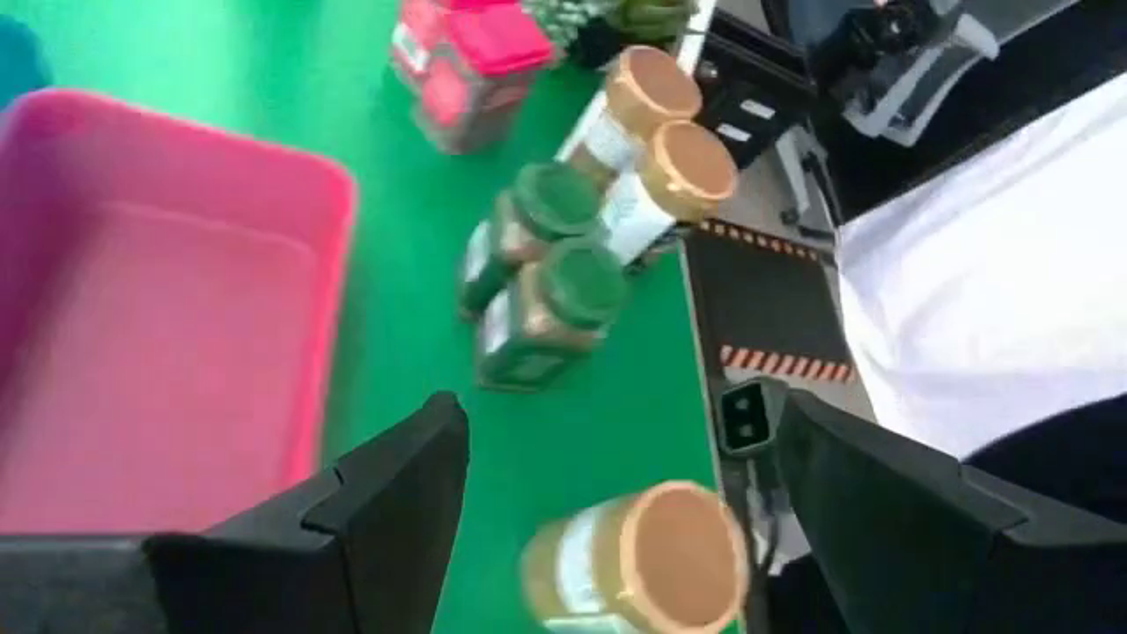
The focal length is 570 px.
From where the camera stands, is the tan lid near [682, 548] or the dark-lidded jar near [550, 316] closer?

The tan lid is in front.

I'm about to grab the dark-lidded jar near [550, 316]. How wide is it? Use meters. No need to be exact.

Best guess: 0.05 meters.

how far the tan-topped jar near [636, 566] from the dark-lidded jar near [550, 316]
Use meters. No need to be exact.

I'd say 0.11 meters.

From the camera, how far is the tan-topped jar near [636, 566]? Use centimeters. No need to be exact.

It's 22 centimeters away.

